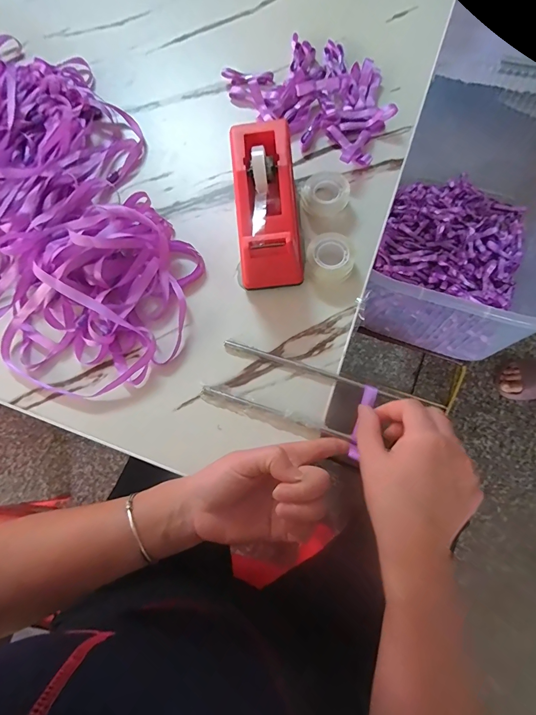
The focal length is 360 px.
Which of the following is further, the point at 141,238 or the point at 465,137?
the point at 465,137

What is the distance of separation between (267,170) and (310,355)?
0.18m

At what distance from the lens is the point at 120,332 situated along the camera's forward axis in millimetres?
358

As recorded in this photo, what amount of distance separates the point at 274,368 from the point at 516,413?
98.3cm

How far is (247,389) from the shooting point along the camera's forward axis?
1.113ft

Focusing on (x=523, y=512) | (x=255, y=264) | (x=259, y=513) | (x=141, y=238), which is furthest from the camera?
(x=523, y=512)

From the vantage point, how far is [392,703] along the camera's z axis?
0.804 ft

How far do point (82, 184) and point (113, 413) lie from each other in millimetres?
265

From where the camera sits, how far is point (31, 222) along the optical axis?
38.0 cm

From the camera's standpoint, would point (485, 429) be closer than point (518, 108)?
Yes

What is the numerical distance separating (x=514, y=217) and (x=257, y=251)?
765mm

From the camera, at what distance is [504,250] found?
2.477 feet

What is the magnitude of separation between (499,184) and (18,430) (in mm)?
1858

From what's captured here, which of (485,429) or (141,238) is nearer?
(141,238)

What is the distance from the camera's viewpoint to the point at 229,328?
1.174 feet

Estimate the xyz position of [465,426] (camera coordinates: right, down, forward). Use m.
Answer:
(0.558, 0.195, 1.009)

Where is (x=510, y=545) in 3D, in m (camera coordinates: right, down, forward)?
(0.625, 0.485, 0.921)

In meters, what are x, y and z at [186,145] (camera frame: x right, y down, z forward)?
(-0.101, -0.261, 0.441)

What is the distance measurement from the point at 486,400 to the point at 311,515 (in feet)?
3.20

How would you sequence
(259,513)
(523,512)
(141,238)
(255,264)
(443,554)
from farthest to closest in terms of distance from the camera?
(523,512), (141,238), (255,264), (259,513), (443,554)

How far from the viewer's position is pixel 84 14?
21.35 inches

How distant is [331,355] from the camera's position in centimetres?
34.1

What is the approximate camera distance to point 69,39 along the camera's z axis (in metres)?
0.52
